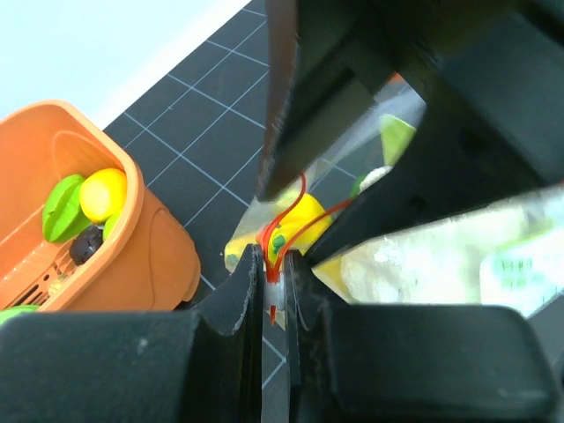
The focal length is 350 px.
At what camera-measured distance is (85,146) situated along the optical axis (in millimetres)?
431

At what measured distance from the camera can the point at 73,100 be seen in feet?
1.898

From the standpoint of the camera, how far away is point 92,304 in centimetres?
27.8

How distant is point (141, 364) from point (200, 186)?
0.471 metres

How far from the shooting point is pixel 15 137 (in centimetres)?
39.9

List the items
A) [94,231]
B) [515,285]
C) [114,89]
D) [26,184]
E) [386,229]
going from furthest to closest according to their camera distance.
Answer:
1. [114,89]
2. [26,184]
3. [94,231]
4. [515,285]
5. [386,229]

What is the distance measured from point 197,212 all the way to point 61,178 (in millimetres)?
189

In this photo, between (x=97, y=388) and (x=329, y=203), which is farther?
(x=329, y=203)

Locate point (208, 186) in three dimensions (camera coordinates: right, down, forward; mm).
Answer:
(-104, -38, 484)

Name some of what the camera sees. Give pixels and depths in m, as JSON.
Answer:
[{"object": "thin red-orange zipper", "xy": [272, 275], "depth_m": 0.131}]

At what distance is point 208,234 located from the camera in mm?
443

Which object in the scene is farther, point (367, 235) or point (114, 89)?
point (114, 89)

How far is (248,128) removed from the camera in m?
0.520

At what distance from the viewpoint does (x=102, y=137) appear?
1.057ft

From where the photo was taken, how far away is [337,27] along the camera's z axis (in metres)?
0.090

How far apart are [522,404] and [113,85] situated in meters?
0.711

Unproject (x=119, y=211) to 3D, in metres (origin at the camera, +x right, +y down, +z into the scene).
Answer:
(-0.185, -0.003, 0.390)

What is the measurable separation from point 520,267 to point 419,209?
0.324 feet
